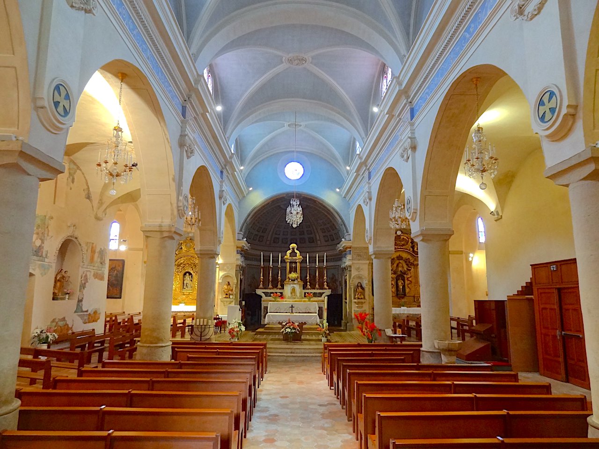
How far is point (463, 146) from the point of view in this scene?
9.50 m

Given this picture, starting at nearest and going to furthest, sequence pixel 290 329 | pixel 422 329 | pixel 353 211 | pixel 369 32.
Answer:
pixel 422 329 < pixel 369 32 < pixel 290 329 < pixel 353 211

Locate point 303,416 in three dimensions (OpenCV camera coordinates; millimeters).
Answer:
(60, 3282, 6922)

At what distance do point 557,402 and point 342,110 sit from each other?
14463 mm

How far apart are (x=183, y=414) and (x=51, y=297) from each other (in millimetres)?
11599

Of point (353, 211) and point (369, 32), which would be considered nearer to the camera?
point (369, 32)

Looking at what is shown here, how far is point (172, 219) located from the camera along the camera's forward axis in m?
9.91

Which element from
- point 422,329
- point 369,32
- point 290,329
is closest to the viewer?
point 422,329

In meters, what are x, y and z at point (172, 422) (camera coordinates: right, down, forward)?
(-1.21, 1.88, 3.87)

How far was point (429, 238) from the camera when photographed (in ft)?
32.4

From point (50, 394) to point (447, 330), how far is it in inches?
313

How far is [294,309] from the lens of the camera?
19672 mm

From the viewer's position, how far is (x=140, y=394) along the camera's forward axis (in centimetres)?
471

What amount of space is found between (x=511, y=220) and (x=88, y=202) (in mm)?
15652

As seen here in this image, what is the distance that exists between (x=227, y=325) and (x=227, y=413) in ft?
52.4

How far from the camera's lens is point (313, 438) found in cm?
583

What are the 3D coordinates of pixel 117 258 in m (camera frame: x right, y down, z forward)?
(-10.65, 1.98, 23.72)

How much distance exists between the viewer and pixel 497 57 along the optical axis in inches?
258

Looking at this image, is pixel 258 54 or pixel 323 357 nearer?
pixel 323 357

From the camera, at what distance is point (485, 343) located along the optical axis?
41.9ft

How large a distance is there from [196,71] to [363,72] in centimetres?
722

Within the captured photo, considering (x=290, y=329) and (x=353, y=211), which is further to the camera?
(x=353, y=211)

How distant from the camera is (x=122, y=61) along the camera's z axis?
7.22m
